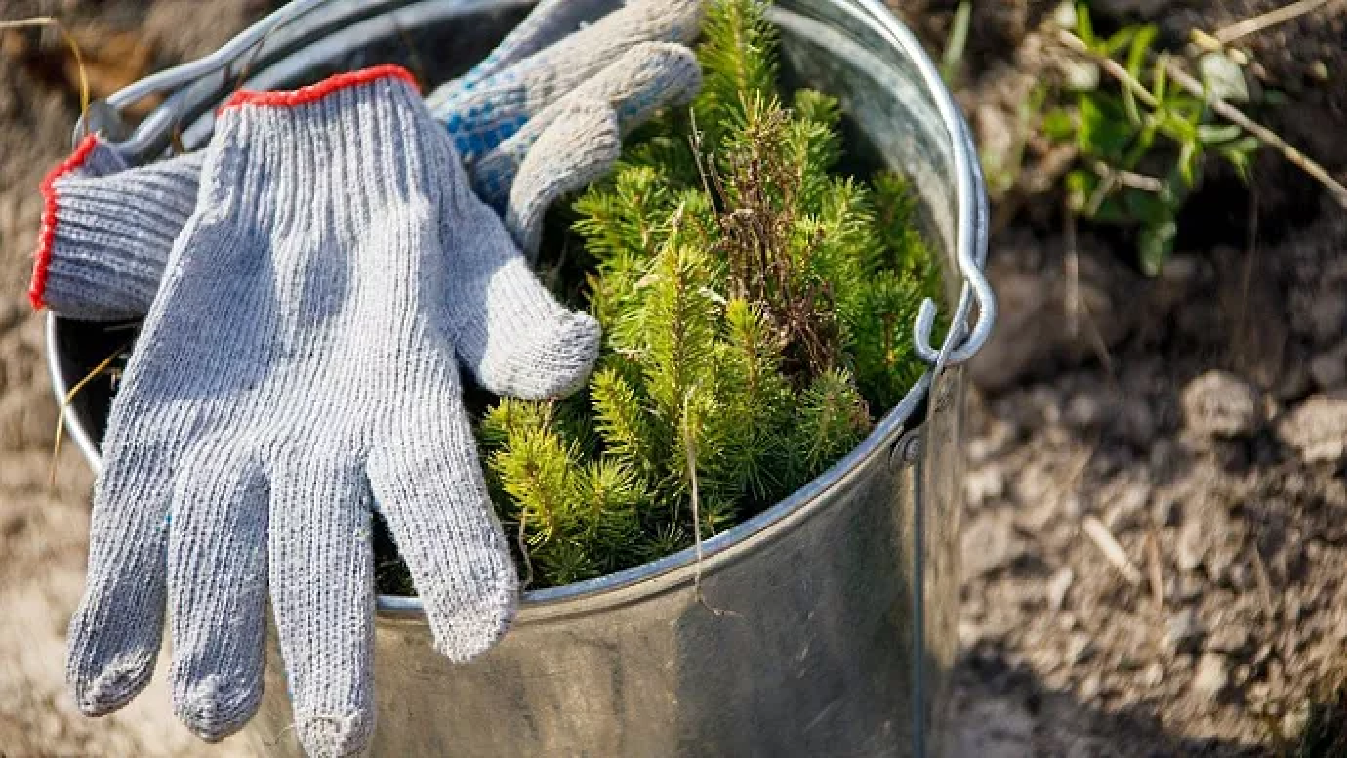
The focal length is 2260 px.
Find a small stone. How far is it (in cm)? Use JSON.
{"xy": [1221, 405], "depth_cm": 102.0}
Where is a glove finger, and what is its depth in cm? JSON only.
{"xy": [219, 589], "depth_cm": 72.5}
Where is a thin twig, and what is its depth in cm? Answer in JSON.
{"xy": [695, 508], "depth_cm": 70.8}
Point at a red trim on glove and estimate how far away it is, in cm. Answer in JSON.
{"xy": [319, 88], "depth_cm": 82.2}
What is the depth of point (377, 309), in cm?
77.7
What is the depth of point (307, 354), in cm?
78.0
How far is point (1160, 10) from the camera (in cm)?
104.4
